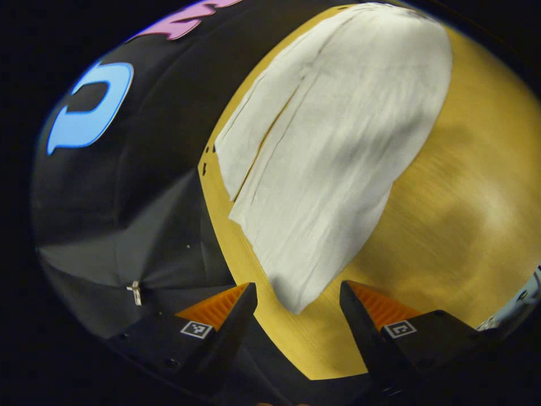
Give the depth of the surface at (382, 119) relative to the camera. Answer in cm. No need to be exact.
12 centimeters or so.
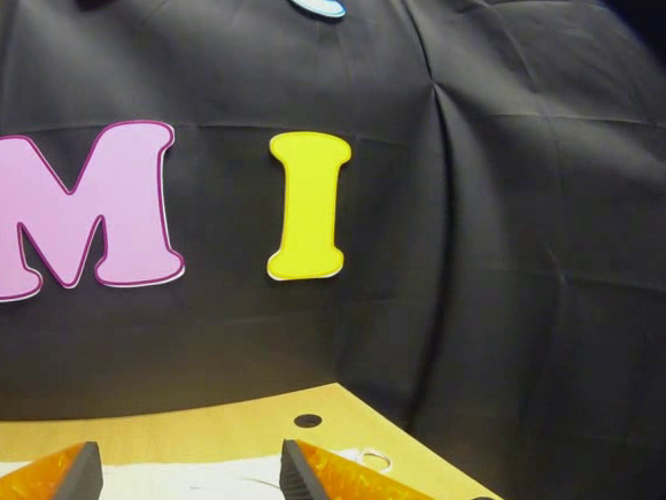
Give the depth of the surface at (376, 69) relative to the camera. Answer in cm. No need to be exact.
75 centimeters or so.
